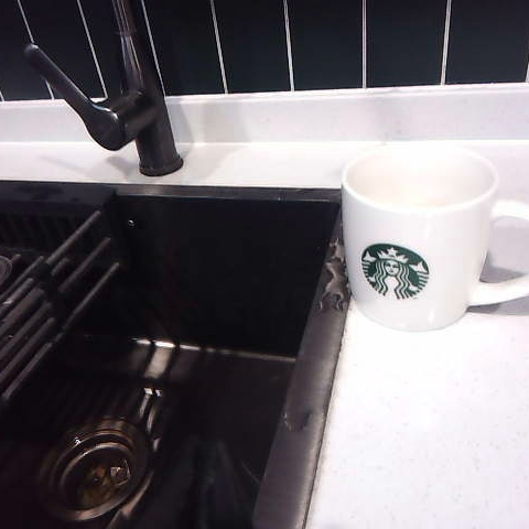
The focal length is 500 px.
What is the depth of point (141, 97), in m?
0.497
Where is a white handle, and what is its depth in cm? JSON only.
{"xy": [487, 292], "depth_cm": 30.8}
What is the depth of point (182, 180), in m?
0.530
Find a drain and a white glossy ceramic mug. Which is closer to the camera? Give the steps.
Drain: pixel (93, 471), depth ≈ 51.7 cm
White glossy ceramic mug: pixel (419, 234), depth ≈ 26.7 cm
Comparison: 26.7 < 51.7
Closer: white glossy ceramic mug
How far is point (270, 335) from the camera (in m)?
0.560
